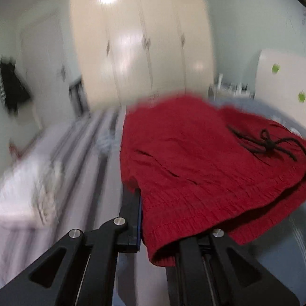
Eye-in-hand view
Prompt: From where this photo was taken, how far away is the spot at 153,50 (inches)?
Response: I'd estimate 49.9 inches.

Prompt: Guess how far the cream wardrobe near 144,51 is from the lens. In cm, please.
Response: Around 127.5 centimetres.

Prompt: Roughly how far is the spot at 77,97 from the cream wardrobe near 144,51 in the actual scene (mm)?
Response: Estimated: 1033 millimetres.

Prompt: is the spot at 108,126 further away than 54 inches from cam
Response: No.

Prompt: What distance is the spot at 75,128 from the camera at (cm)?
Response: Around 84.2 centimetres.

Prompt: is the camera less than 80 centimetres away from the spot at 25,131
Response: No.

